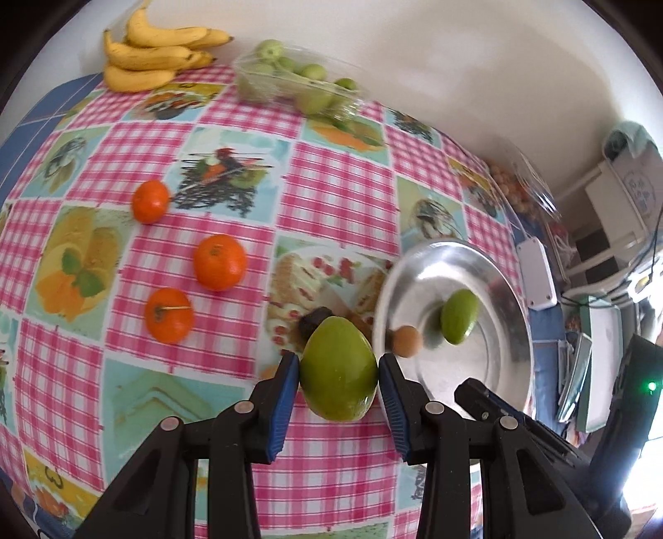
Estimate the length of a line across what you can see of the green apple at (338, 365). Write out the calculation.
Real size ≈ 5.3 cm
Edge pixels: (338, 316), (338, 421)
Apparent size = 421 - 316 = 105 px
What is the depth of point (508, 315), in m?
0.268
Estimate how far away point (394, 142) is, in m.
0.322
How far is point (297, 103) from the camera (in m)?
0.253
